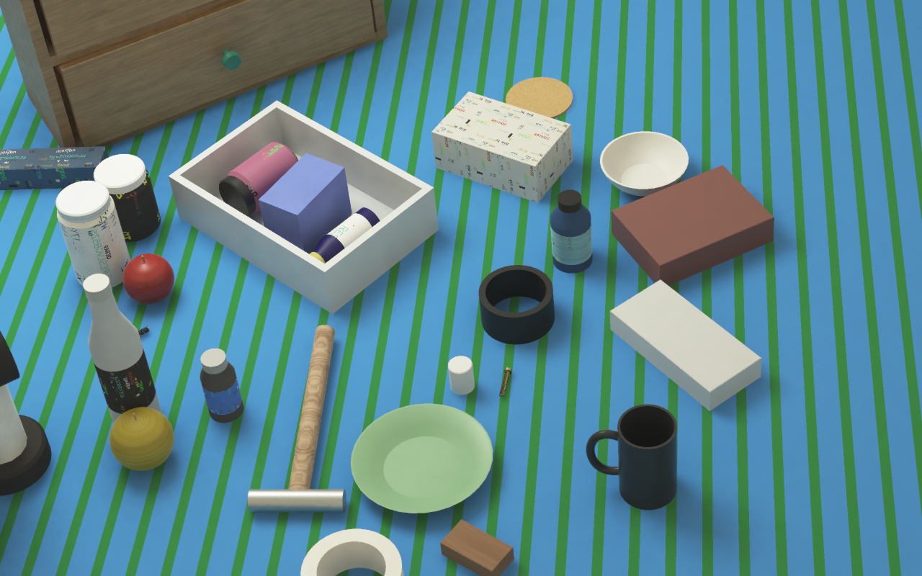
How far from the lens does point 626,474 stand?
2.045 m

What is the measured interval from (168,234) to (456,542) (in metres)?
0.686

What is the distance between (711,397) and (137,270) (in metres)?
0.747

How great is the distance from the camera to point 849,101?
8.373ft

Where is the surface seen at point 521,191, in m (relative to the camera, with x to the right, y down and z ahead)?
(0.081, -0.129, 2.457)

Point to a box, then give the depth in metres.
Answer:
(692, 226), 2.334 metres

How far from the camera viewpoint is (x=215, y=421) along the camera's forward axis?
7.280 feet

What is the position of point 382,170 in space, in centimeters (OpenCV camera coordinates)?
(-10.4, -15.6, 242.3)

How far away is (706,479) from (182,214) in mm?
827

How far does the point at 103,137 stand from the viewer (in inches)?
101.78

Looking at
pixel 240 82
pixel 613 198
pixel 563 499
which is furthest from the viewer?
pixel 240 82

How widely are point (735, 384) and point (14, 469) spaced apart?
2.809 ft

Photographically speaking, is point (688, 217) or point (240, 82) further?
point (240, 82)

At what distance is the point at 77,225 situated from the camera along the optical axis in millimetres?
2316

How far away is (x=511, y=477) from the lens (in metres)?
2.120

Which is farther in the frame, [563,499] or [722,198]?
[722,198]

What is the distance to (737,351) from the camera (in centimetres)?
218.5

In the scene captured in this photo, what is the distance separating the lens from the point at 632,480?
204.2 cm
